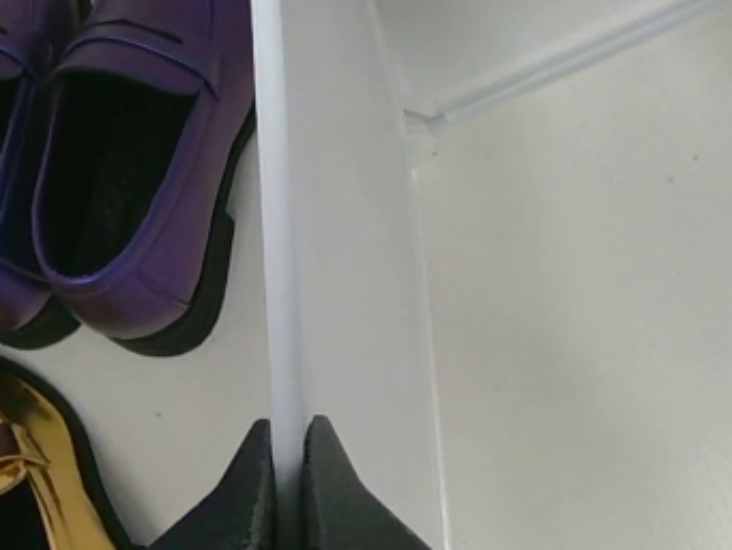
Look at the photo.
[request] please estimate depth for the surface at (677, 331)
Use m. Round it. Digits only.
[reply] 0.43
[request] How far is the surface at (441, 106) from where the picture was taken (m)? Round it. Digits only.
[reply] 0.48
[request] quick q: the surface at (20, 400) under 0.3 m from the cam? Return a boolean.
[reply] false
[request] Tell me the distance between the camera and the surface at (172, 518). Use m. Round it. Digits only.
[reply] 0.45
